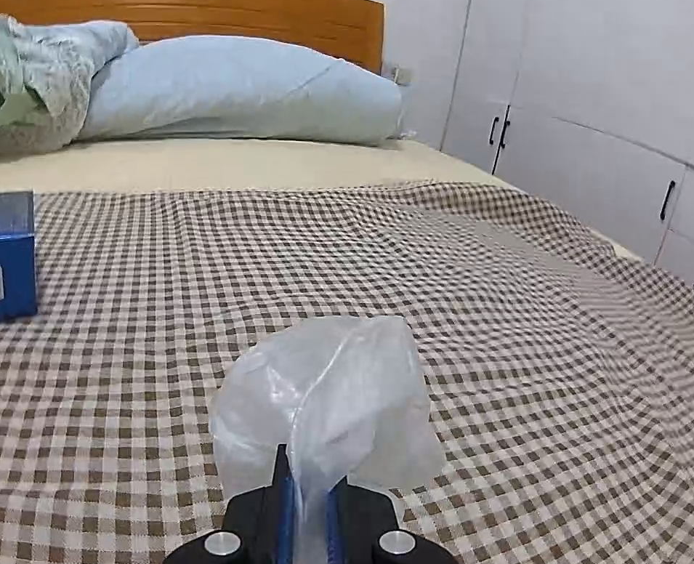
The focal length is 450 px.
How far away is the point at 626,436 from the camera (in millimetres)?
225

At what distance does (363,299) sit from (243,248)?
11.7 cm

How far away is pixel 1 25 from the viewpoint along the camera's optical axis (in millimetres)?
622

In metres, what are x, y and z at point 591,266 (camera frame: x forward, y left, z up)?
(0.546, -0.333, 0.031)

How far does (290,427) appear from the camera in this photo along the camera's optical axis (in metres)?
0.114

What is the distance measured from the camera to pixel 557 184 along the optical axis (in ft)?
4.587

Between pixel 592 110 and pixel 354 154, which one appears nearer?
pixel 354 154

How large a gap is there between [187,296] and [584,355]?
0.295 meters

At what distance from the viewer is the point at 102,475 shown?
0.140m

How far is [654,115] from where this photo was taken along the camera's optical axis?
101.0cm

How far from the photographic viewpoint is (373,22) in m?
1.640

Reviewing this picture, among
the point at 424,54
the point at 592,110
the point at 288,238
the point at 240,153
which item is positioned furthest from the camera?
the point at 424,54

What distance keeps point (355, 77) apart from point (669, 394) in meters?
1.060

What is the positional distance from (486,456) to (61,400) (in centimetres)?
20.2

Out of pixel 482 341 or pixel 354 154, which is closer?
pixel 482 341

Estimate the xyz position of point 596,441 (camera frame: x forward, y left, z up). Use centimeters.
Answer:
(21.6, -14.5, -8.5)

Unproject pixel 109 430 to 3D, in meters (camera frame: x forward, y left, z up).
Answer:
(0.162, 0.100, -0.061)

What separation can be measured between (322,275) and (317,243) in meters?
0.065

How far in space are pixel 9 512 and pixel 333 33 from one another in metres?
1.841

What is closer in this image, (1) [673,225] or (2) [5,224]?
(2) [5,224]

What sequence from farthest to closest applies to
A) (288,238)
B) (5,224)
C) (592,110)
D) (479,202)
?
(592,110) → (479,202) → (288,238) → (5,224)

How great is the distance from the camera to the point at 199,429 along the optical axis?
0.177 meters

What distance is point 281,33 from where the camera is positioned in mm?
1525
